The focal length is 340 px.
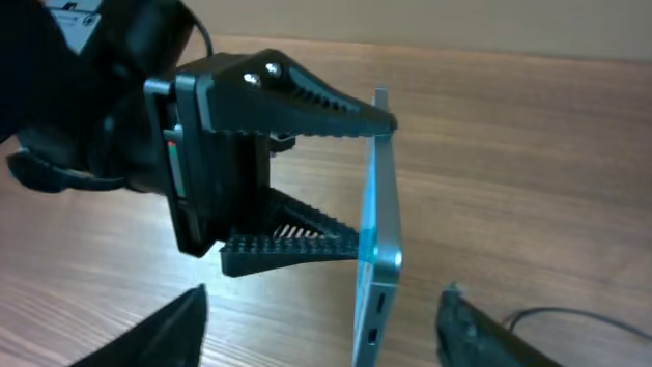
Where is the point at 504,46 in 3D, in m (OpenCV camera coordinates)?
(0.280, -0.216, 0.527)

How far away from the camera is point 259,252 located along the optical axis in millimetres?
182

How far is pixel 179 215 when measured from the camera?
17.5cm

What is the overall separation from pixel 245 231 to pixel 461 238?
0.319 m

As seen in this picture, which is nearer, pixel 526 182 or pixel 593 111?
pixel 526 182

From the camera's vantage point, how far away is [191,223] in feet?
0.586

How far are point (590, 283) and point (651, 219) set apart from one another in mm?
115

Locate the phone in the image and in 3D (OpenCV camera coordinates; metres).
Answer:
(379,260), at (0.015, 0.021, 0.094)

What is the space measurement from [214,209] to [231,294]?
30.5 cm

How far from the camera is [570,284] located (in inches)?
15.27

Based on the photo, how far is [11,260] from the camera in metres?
0.503

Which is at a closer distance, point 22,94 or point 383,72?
point 22,94

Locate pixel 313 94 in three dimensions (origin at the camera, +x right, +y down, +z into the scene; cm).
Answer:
(-0.6, -4.4, 16.9)

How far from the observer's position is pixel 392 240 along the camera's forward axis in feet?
0.320

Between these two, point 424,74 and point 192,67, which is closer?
point 192,67

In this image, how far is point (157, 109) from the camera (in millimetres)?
145

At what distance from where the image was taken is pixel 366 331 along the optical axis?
0.108 meters

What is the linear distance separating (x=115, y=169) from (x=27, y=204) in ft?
1.724
